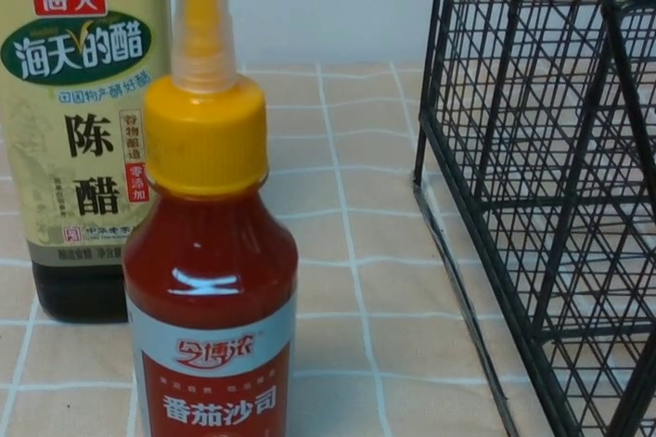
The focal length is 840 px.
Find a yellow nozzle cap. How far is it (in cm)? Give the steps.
Position in the image: (205, 103)
Endpoints: (145, 97), (264, 97)
Apparent size = 264 - 145 = 119 px
Actual size ≈ 2.8 cm
Depth = focal length * actual size / apparent size = 840 * 2.8 / 119 = 19.8 cm
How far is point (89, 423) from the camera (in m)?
0.311
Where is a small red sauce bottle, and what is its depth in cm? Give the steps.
Position in the image: (210, 263)
Endpoints: (123, 258), (297, 258)
Apparent size = 297 - 123 = 174 px
Actual size ≈ 4.6 cm
Depth = focal length * actual size / apparent size = 840 * 4.6 / 174 = 22.2 cm
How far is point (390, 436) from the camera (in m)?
0.309
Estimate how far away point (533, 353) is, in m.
0.297
